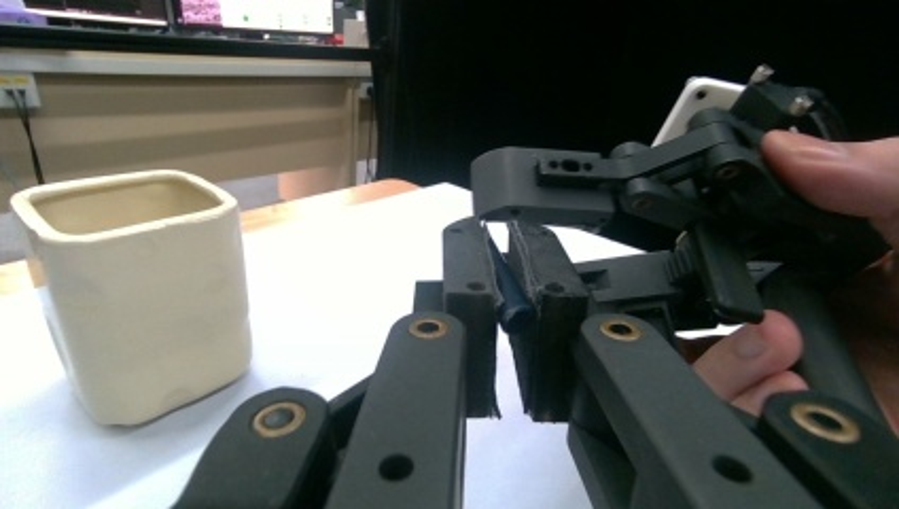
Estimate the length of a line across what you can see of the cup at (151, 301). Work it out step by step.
True span ≈ 12.7 cm
Endpoints: (115, 176), (182, 404)
Span in the image = √((182 - 115)² + (404 - 176)²) = 238 px
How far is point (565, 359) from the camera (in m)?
0.083
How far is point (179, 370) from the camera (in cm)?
23.1
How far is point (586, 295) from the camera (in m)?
0.080
